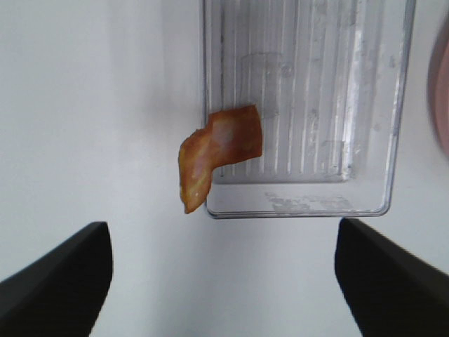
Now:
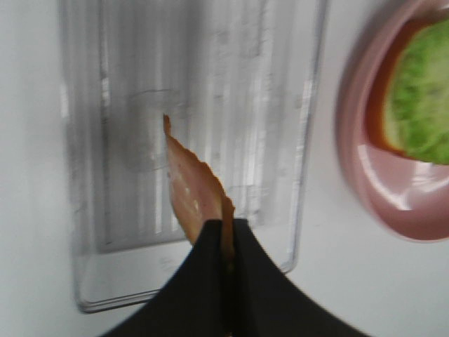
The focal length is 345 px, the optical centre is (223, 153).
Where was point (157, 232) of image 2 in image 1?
[260, 172]
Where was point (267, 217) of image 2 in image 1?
[358, 173]
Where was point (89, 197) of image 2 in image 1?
hidden
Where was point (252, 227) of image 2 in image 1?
[346, 180]
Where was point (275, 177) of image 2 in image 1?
[368, 135]
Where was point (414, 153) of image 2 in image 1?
out of view
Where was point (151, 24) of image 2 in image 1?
out of view
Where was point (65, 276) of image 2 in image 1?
hidden
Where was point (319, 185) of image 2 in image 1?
[412, 147]
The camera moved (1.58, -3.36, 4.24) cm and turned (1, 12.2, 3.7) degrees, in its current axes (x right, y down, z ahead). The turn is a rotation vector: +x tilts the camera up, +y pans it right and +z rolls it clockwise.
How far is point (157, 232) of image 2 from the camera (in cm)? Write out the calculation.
Same point in image 1: (260, 172)
Lens distortion: small
Without the rotation = (260, 172) rotated by (-1, -12.2, -3.7) degrees = (188, 178)
Disparity in y = 178 − 232 = -54 px
Pixels from centre = 178 − 153 = 25 px
Depth = (focal length × move down − pixels from centre × move ahead) ÷ disparity = (345 × (-3.36) − 25 × 4.24) ÷ (-54) = (-1159.2 − 106) ÷ (-54) = -1265.2 ÷ (-54) = 23.4 cm
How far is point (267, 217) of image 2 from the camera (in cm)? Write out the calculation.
Same point in image 1: (358, 173)
Lens distortion: small
Without the rotation = (358, 173) rotated by (-1, -12.2, -3.7) degrees = (280, 172)
Disparity in y = 172 − 217 = -45 px
Pixels from centre = 172 − 153 = 19 px
Depth = (focal length × move down − pixels from centre × move ahead) ÷ disparity = (345 × (-3.36) − 19 × 4.24) ÷ (-45) = (-1159.2 − 80.56) ÷ (-45) = -1239.76 ÷ (-45) = 27.6 cm
